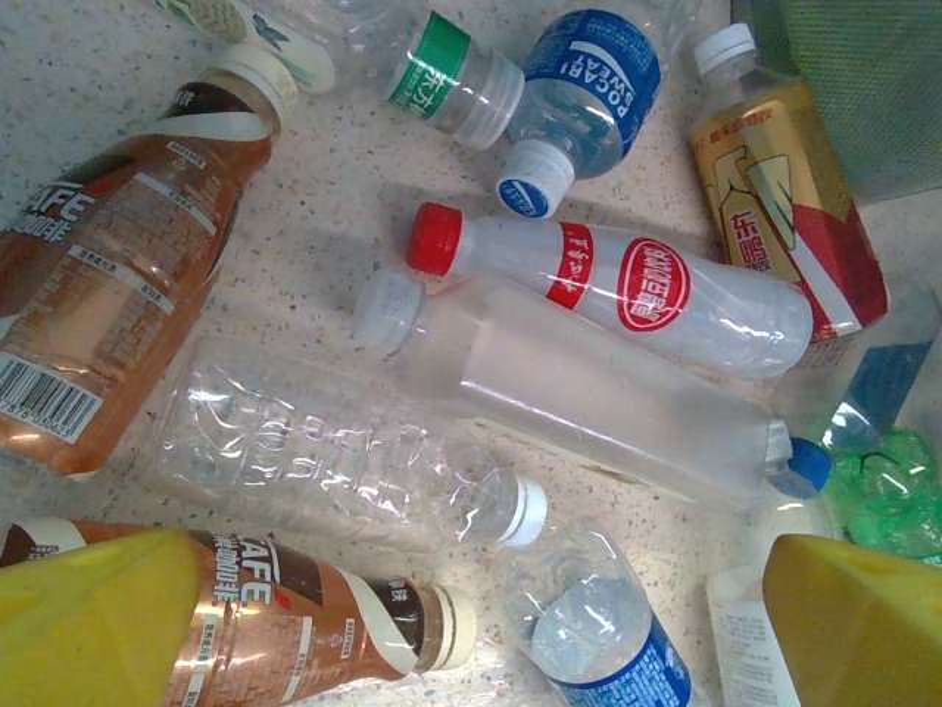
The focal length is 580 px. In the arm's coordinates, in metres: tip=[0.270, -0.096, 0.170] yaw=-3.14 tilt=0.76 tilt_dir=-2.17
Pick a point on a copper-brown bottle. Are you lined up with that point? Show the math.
Copper-brown bottle: at (109, 258)
Going straight down, the gripper lands at: (320, 493)
Offset right in the image ≈ -0.065 m
Offset up in the image ≈ 0.069 m
Image right, in the arm's axes = (cos(yaw), sin(yaw)) = (cos(-3.14), sin(-3.14)) = (-1.000, -0.002)
Image up, in the arm's axes = (-sin(yaw), cos(yaw)) = (0.002, -1.000)
Move = offset right · image right + offset up · image up = -0.065 · (-1.000, -0.002) + 0.069 · (0.002, -1.000) = (0.065, -0.069) m
Target = tip + move = (0.270, -0.096) + (0.065, -0.069) = (0.335, -0.165) m
Length of the move = √(0.065² + (-0.069)²) = 0.095 m
Lined up (within 0.02 m)? 0.095 ≥ 0.02, so no
